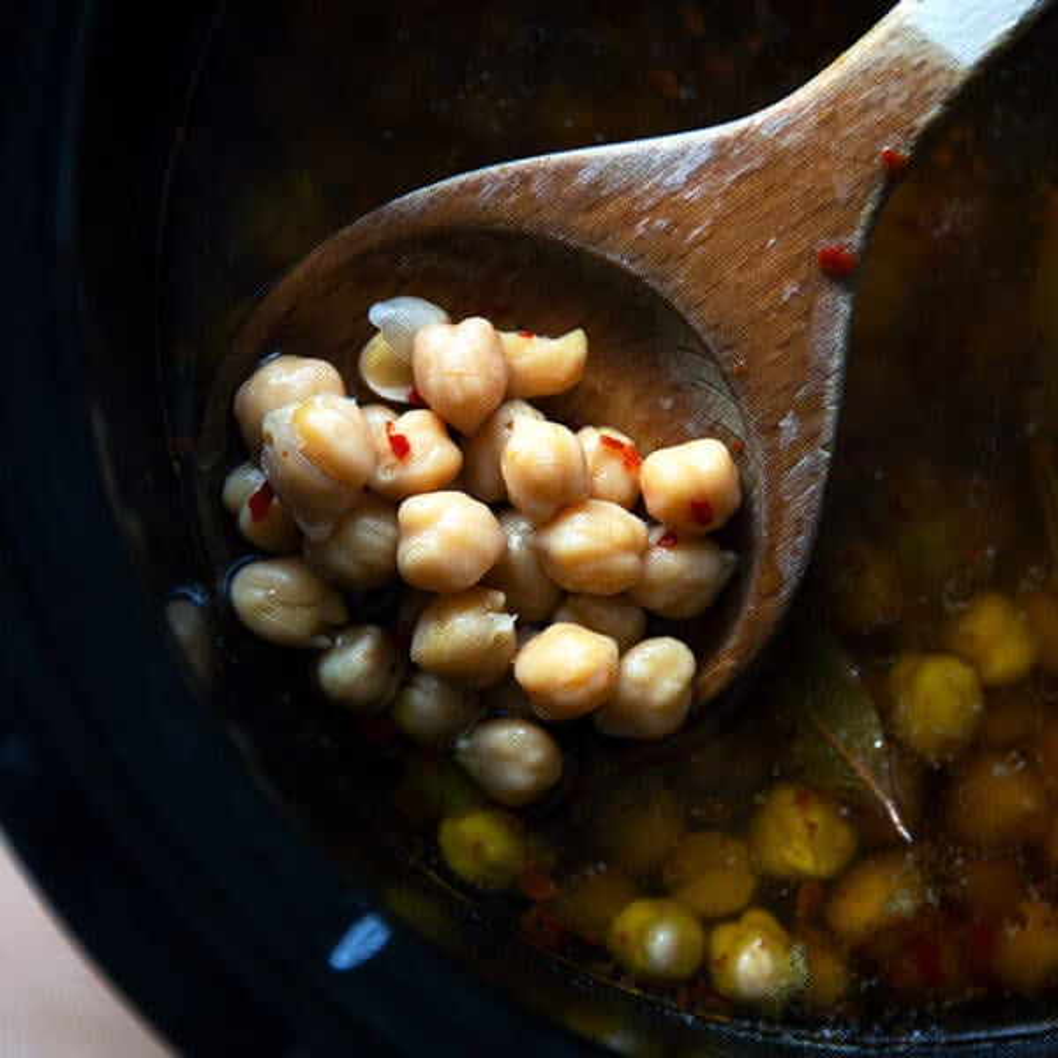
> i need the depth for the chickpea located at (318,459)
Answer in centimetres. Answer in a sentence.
From the lens, the chickpea located at (318,459) is about 24.8 centimetres away.
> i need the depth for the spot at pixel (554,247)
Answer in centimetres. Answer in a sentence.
From the lens, the spot at pixel (554,247) is about 26.2 centimetres away.
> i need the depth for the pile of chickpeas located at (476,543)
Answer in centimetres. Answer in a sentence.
From the lens, the pile of chickpeas located at (476,543) is about 25.2 centimetres away.
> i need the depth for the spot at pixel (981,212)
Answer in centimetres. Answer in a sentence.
From the lens, the spot at pixel (981,212) is about 28.4 centimetres away.
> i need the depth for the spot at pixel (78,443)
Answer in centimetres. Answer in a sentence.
From the lens, the spot at pixel (78,443) is about 24.3 centimetres away.
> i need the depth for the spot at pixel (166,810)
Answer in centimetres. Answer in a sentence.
From the lens, the spot at pixel (166,810) is about 24.0 centimetres away.
